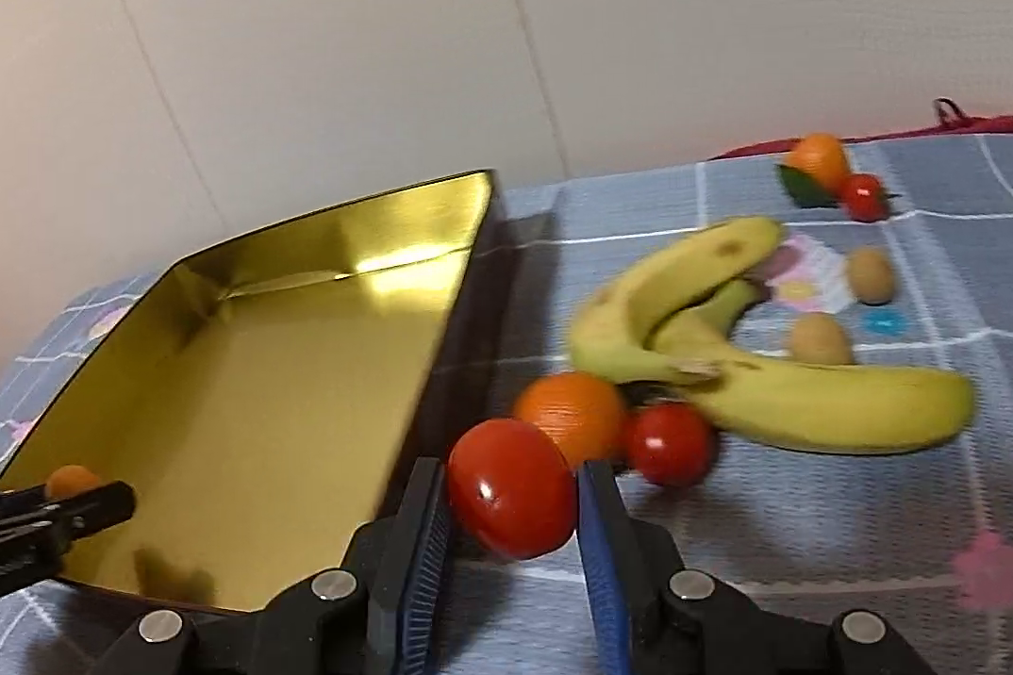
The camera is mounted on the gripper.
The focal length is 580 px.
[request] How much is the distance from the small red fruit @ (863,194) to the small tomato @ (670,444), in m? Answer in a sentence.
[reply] The direct distance between the small red fruit @ (863,194) and the small tomato @ (670,444) works out to 0.195 meters.
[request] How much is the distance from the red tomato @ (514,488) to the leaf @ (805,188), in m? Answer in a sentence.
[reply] The direct distance between the red tomato @ (514,488) and the leaf @ (805,188) works out to 0.268 meters.
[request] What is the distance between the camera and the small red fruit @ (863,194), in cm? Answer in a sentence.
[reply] The camera is separated from the small red fruit @ (863,194) by 26.7 centimeters.
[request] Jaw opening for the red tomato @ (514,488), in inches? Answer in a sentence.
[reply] The width of the red tomato @ (514,488) is 1.2 inches.
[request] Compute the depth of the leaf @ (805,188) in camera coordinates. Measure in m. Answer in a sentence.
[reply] The leaf @ (805,188) sits 0.292 meters from the camera.
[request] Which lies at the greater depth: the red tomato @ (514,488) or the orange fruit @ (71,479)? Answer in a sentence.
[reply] Comparing the orange fruit @ (71,479) and the red tomato @ (514,488), the more distant object is the orange fruit.
